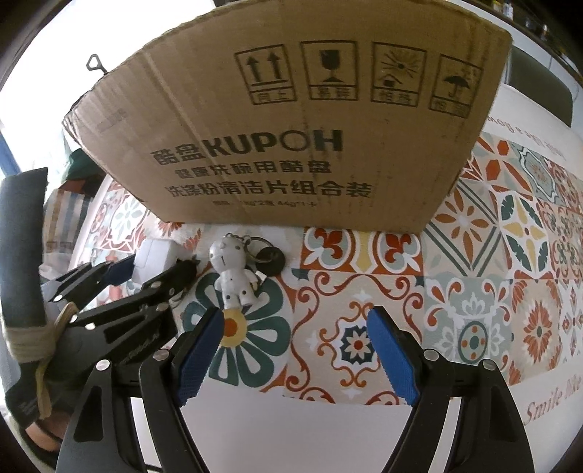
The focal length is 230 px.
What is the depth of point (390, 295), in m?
0.14
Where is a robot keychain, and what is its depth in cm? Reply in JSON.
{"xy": [237, 283], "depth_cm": 14.5}
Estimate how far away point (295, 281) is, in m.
0.16
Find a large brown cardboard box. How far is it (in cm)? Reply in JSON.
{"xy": [345, 114], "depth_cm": 7.1}
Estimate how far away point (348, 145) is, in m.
0.09
